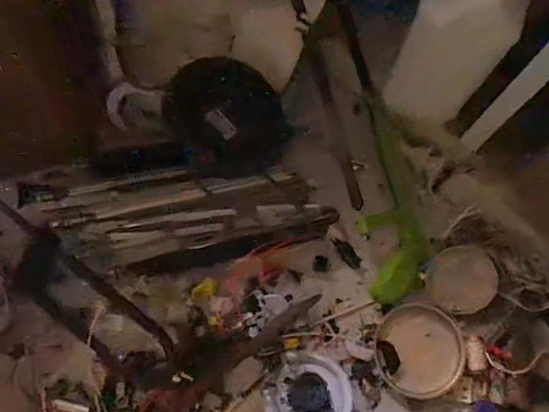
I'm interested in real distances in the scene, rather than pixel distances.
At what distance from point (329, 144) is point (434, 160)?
143 mm

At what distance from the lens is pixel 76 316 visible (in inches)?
21.52

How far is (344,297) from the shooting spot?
1.934ft

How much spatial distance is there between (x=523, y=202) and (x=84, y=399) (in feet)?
1.959

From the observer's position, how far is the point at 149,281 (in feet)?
1.858

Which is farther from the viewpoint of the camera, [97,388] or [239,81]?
[239,81]

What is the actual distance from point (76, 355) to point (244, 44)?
0.452m

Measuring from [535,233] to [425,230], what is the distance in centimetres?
13.6

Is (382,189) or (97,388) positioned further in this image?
(382,189)

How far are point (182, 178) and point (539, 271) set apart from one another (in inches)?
19.48

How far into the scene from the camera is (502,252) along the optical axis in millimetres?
585

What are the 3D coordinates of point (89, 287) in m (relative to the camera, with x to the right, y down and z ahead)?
(-0.232, 0.102, 0.553)

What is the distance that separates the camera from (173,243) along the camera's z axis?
58.2 centimetres

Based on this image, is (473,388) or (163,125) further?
(163,125)

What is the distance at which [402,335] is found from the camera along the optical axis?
56.4 cm

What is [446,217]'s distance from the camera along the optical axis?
59.6cm

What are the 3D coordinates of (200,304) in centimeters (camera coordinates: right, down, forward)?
(-9.6, 12.7, 57.0)

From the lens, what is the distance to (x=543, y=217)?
1.849ft

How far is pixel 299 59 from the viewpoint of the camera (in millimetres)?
594

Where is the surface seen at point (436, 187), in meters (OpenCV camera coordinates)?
(0.221, -0.026, 0.603)

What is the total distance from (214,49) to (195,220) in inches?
9.16
